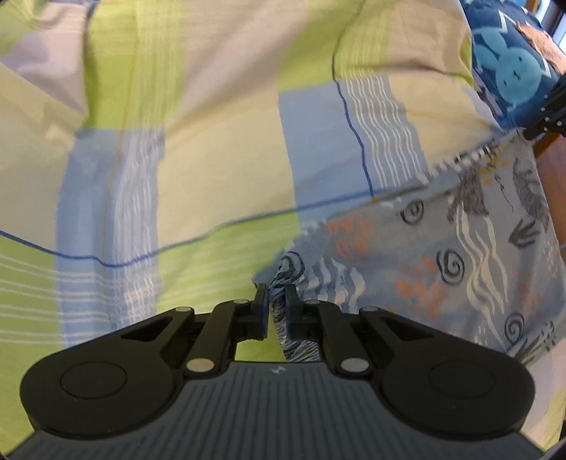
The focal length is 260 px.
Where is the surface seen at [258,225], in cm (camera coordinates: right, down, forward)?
(-1.9, -0.4, 23.7)

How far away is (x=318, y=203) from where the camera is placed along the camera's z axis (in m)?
0.24

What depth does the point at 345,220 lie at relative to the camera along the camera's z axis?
215mm

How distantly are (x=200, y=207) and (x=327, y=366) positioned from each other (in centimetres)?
21.3

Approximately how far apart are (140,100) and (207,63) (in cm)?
8.9

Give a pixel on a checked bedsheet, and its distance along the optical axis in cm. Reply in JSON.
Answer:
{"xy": [212, 159], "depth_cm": 26.3}

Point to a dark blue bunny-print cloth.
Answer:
[509,71]

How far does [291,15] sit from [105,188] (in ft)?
0.92

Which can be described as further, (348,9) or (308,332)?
(348,9)

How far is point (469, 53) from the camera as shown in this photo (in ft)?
0.97

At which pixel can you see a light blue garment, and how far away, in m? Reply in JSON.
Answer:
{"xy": [442, 255], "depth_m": 0.203}

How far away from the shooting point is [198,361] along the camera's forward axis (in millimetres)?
63

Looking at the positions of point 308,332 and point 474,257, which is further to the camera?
point 474,257

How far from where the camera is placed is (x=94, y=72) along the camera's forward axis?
0.659 ft

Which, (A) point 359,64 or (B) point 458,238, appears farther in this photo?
(A) point 359,64

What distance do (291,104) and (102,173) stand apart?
0.23m

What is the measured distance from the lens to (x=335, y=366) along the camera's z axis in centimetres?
6.1

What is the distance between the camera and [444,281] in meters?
0.20

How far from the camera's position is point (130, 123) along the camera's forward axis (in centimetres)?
26.6

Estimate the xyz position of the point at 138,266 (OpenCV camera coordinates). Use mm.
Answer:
(-141, 37, 237)
